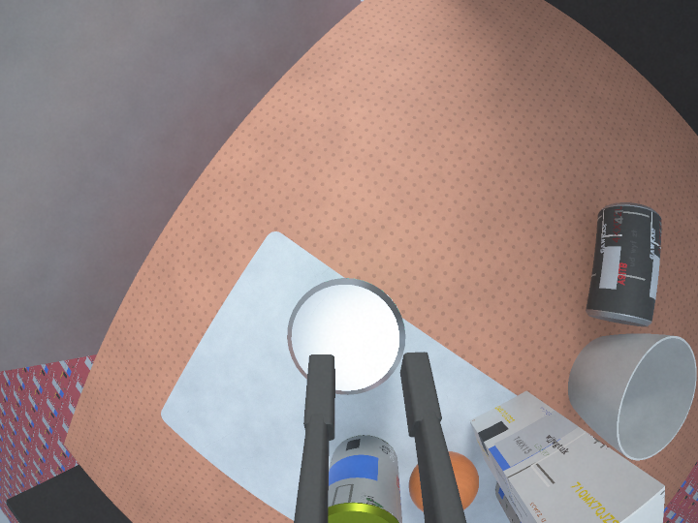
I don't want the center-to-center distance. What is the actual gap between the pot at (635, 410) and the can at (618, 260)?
7 millimeters
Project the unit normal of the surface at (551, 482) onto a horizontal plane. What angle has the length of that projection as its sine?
90 deg
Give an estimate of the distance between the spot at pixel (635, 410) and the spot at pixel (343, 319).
338 millimeters
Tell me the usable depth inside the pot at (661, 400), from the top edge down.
96 millimeters
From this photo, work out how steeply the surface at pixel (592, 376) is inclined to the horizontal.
84 deg
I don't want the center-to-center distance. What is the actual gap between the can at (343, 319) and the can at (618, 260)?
187 millimeters
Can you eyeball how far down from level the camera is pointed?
83 deg
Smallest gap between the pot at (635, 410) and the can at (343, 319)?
187 millimeters
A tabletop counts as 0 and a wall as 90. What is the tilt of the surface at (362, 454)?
90 deg
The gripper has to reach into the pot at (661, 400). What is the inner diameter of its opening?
110 millimeters
